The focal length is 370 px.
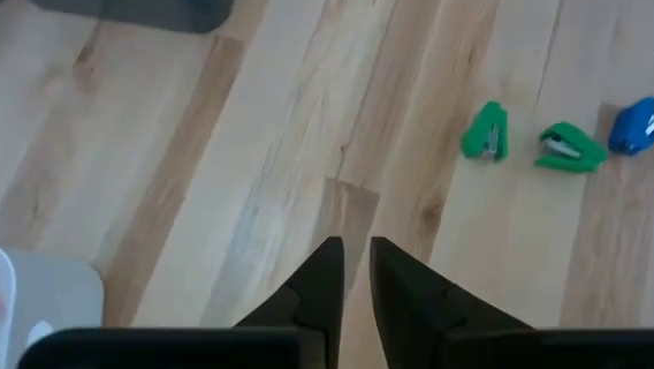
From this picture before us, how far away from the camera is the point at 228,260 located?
0.254 m

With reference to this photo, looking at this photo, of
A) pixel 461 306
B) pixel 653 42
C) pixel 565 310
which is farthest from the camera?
pixel 653 42

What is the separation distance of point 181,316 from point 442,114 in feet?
0.754

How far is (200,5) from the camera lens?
26.8 centimetres

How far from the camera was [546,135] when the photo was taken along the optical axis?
257mm

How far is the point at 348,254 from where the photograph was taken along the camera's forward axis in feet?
0.824

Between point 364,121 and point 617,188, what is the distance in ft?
0.590

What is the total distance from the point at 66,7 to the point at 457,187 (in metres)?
0.338

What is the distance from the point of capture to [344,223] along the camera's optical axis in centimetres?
25.7

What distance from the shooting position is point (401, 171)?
0.264m

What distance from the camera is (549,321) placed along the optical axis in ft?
0.773

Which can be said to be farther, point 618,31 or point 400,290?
point 618,31

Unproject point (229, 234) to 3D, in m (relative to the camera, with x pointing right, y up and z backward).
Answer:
(-0.067, -0.035, -0.258)

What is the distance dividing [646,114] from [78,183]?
400 millimetres

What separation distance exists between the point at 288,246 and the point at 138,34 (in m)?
0.213

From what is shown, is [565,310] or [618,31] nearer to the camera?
[565,310]

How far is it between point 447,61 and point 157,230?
246mm

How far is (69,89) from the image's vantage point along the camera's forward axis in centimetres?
29.1

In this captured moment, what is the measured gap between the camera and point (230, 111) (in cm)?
28.1

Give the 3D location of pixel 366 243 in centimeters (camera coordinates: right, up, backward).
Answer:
(2.7, -4.0, -25.2)

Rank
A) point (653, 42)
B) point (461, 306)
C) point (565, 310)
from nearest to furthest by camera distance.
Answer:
1. point (461, 306)
2. point (565, 310)
3. point (653, 42)

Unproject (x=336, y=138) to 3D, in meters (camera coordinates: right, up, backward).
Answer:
(0.007, 0.033, -0.272)

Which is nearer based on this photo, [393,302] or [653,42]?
[393,302]
